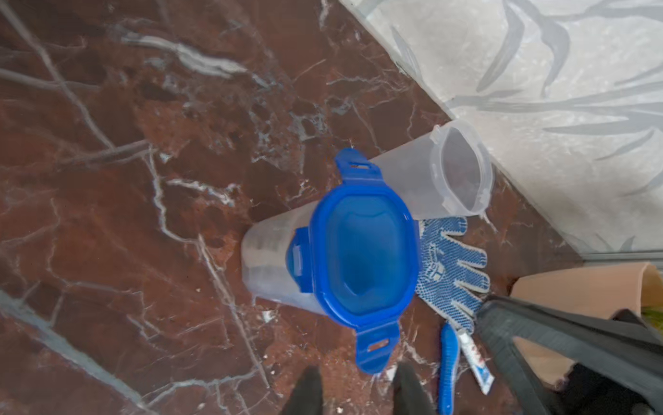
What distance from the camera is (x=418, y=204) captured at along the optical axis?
0.295 m

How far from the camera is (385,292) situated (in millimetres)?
200

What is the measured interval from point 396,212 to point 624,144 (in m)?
0.529

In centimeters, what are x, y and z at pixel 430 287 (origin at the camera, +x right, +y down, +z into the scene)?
(13.3, 9.8, 42.1)

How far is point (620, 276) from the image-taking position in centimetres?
41.5

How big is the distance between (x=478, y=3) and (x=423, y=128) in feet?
0.533

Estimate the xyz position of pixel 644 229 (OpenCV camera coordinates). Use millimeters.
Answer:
(673, 43, 642)

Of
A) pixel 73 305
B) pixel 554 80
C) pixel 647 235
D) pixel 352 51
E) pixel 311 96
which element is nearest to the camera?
pixel 73 305

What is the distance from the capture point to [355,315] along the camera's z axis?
0.595 feet

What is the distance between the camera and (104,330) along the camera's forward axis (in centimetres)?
24.2

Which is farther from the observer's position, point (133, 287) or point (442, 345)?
point (442, 345)

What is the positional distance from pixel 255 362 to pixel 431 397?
24.6 cm

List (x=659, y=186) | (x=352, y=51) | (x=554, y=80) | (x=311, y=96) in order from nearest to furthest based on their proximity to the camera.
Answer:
(x=311, y=96), (x=352, y=51), (x=554, y=80), (x=659, y=186)

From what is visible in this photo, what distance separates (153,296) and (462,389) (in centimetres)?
41.0

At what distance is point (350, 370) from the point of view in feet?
1.142

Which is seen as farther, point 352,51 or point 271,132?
point 352,51

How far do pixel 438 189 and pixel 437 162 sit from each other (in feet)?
0.069

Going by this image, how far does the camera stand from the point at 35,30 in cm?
24.2

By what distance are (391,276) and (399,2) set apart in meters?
0.378

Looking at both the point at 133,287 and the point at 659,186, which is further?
the point at 659,186

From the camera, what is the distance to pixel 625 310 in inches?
6.38

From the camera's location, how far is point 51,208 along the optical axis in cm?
23.5

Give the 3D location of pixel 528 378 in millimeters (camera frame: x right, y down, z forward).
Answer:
(85, 69, 134)
